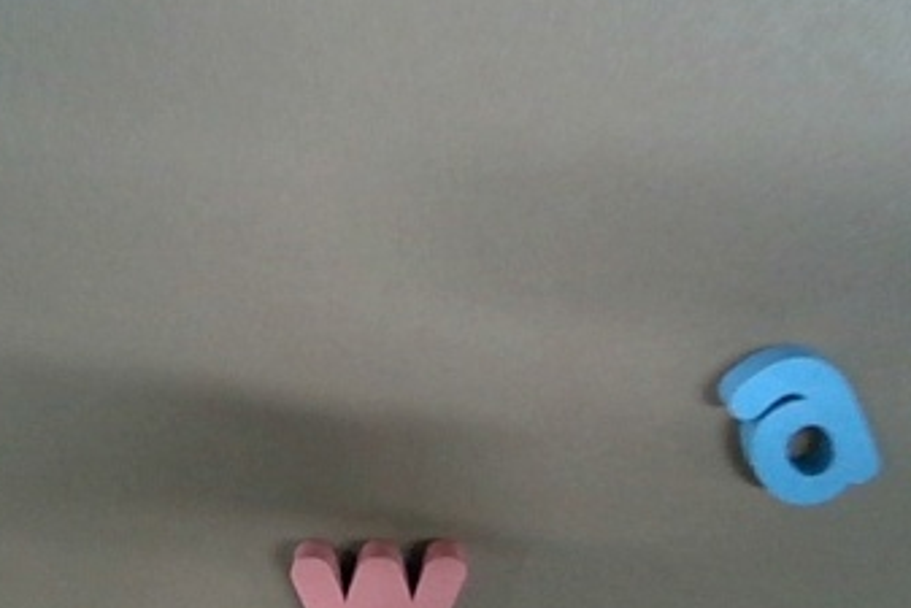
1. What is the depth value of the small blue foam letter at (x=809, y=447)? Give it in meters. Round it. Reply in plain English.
The camera is 0.22 m from the small blue foam letter at (x=809, y=447).
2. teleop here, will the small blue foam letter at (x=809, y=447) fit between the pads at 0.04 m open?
yes
